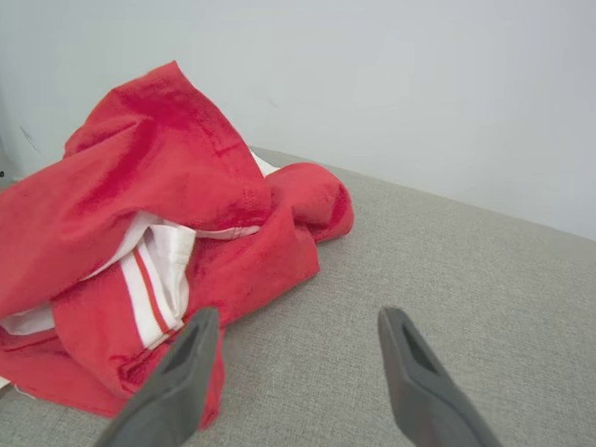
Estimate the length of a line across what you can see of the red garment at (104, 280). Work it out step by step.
Actual span ≈ 18.4 cm
Opposite edges: (1, 375), (248, 149)
Span in pixels = sqrt((248 - 1)^2 + (375 - 149)^2) = 335 px
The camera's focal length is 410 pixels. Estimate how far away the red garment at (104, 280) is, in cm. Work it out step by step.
Distance = focal length * actual span / span in pixels = 410 * 18.4 / 335 = 22.5 cm
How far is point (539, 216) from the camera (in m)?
0.62
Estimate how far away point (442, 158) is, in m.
0.61
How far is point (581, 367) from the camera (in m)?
0.26
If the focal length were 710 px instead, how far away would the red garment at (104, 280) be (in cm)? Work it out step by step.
Distance = focal length * actual span / span in pixels = 710 * 18.4 / 335 = 39.0 cm
